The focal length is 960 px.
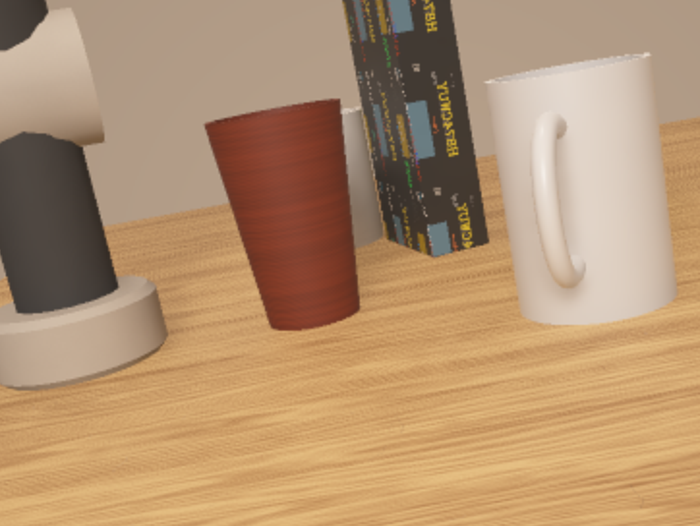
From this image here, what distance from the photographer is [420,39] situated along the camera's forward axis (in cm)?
57.8

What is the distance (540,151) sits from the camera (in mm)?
370

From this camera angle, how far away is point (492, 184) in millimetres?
843

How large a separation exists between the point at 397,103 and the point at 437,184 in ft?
0.183

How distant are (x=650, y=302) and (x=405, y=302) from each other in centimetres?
14.0

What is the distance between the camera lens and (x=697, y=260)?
18.88 inches

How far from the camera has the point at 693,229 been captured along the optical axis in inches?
21.44

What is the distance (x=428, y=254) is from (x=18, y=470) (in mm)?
302

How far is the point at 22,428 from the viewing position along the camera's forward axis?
0.428 meters

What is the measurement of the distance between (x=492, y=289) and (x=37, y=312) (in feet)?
0.752

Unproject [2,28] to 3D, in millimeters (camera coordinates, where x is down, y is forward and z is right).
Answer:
(-107, 456, -158)

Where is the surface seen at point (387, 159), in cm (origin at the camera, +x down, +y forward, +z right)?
(-6.9, 64.0, 2.5)

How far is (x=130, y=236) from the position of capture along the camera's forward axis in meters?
0.947

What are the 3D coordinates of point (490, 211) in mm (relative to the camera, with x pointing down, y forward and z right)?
(-39, 719, 105)

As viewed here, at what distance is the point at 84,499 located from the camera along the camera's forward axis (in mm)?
336

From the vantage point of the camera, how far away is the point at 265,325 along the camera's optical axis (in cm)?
51.8
